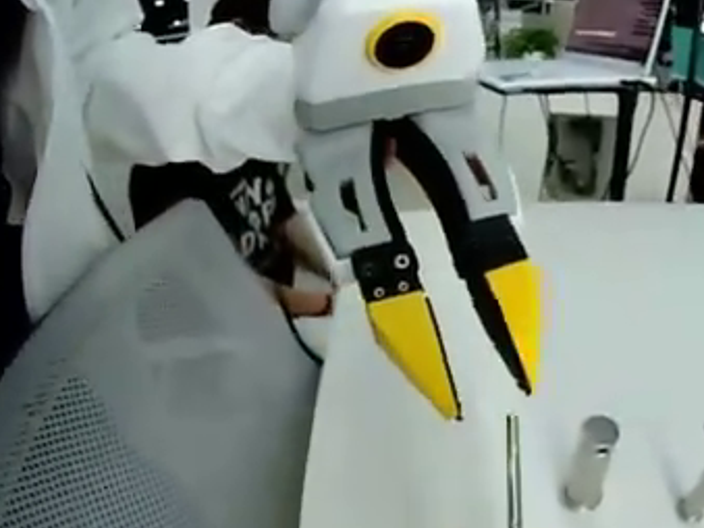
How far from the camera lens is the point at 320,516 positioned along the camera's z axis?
0.23 m

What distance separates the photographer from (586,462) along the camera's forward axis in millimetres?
173

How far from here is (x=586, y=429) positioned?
172mm

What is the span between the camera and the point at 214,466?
0.782 feet

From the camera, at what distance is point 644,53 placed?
52.0 centimetres

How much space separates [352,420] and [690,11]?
202.8cm

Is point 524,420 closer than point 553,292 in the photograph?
Yes

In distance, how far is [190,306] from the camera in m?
0.28

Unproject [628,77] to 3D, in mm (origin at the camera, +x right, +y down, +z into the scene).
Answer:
(381, -303, 529)

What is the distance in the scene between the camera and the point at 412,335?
0.486 feet

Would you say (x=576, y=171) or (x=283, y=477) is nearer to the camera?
(x=283, y=477)

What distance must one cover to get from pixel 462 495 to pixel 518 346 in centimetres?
13.0

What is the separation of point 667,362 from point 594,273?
144 mm

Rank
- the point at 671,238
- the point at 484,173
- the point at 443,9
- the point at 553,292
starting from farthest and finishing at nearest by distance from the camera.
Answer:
the point at 671,238 → the point at 553,292 → the point at 484,173 → the point at 443,9

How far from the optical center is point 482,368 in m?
0.31

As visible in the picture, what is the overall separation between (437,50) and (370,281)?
0.09 m

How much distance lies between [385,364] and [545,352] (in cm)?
12.7

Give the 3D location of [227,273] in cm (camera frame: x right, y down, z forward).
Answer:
(-9.3, 0.4, 31.9)

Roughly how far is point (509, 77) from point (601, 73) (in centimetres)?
14.6

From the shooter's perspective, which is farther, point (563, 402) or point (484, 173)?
point (563, 402)

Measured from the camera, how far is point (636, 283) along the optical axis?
36.6 centimetres

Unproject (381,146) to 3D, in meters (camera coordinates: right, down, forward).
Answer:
(0.010, -0.051, 0.190)

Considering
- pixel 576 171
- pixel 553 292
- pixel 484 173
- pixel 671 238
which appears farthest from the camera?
pixel 576 171
